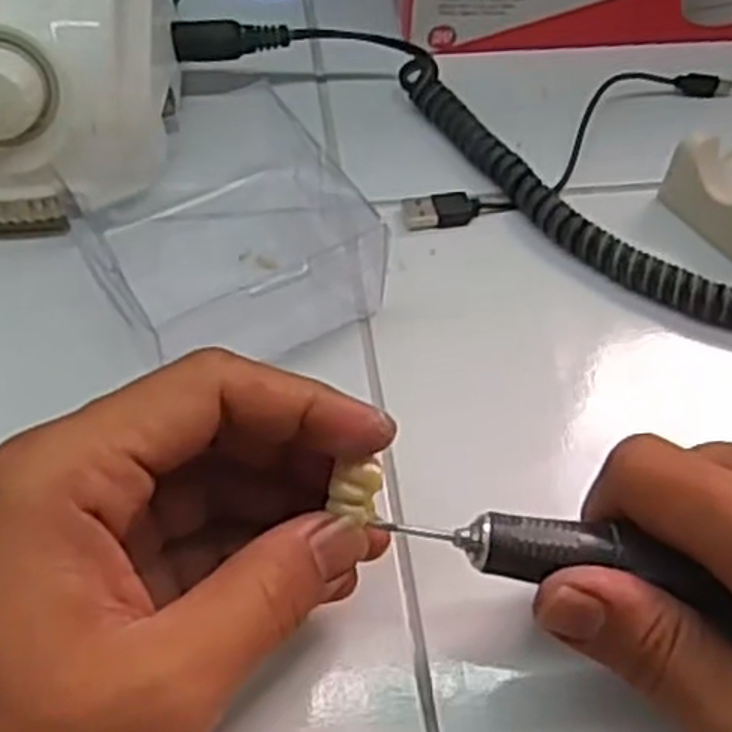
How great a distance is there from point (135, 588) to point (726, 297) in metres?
0.23

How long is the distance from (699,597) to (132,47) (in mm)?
256

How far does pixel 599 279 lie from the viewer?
14.24 inches

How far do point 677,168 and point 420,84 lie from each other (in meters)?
0.11

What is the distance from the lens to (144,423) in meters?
0.23

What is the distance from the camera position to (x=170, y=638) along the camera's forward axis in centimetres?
21.8

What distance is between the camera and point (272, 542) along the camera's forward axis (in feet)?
0.81

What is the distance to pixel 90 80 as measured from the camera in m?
0.34

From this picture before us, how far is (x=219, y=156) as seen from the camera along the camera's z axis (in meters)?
0.38

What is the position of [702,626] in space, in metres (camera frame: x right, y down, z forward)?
(0.082, 0.063, 0.241)

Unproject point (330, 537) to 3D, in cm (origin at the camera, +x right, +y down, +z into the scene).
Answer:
(-0.9, 4.3, 25.5)

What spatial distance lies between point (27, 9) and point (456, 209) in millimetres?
165

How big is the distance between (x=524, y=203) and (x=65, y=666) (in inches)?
9.42

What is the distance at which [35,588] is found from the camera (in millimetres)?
210

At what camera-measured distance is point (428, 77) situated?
15.66 inches

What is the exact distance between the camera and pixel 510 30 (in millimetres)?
424

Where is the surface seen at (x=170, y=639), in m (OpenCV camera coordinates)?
(-0.042, 0.058, 0.218)
